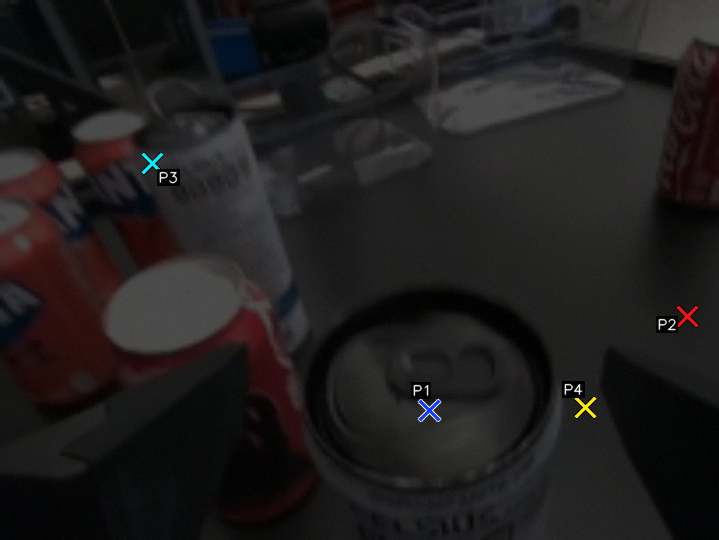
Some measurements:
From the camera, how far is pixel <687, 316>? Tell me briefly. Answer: I'd estimate 30.3 centimeters.
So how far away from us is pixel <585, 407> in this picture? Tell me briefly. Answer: About 26.8 centimeters from the camera.
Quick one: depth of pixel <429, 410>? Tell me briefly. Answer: Pixel <429, 410> sits about 10.0 centimeters away.
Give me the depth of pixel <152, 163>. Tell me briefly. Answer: 24.5 centimeters from the camera.
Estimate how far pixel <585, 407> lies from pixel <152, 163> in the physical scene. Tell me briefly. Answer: About 25.8 centimeters apart.
